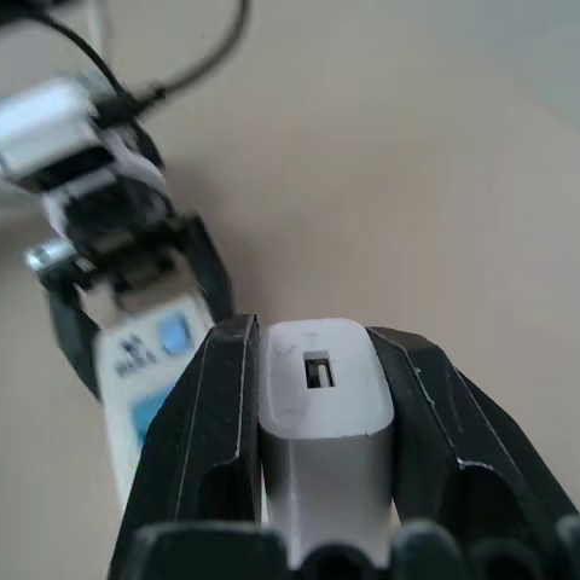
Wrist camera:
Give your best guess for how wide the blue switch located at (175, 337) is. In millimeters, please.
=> 14 mm
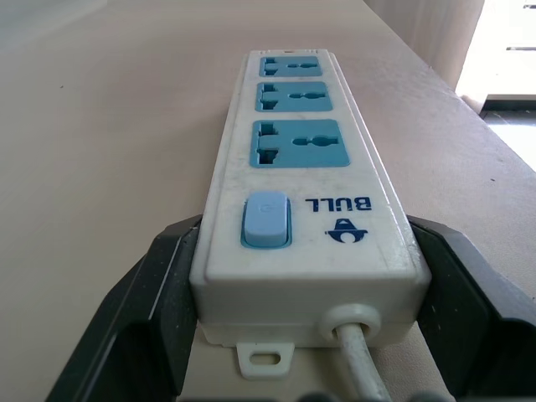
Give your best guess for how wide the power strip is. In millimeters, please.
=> 57 mm
